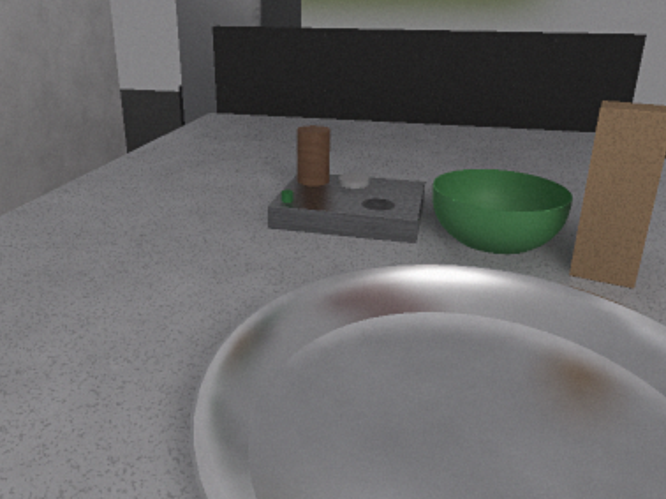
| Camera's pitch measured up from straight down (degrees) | 65 |
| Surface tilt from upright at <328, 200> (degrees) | 90 |
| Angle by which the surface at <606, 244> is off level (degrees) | 90 |
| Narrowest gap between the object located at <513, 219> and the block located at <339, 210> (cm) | 1.2 |
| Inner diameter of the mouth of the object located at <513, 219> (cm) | 11.2 |
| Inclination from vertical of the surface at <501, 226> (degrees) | 8 |
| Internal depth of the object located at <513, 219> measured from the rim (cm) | 3.8 |
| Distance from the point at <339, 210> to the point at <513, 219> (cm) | 14.7 |
